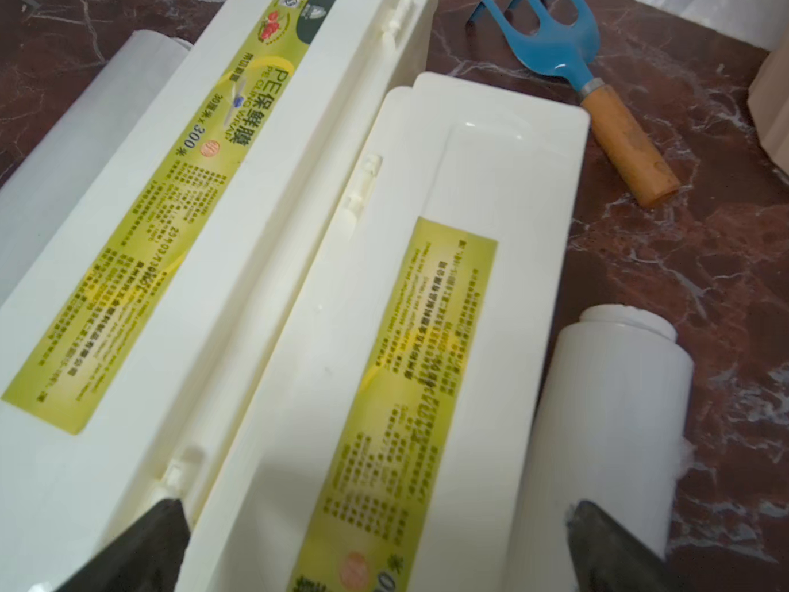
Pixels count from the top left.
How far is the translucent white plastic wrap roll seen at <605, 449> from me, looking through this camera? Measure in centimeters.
15.3 cm
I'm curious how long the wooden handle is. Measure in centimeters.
8.1 cm
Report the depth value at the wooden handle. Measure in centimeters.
23.2 cm
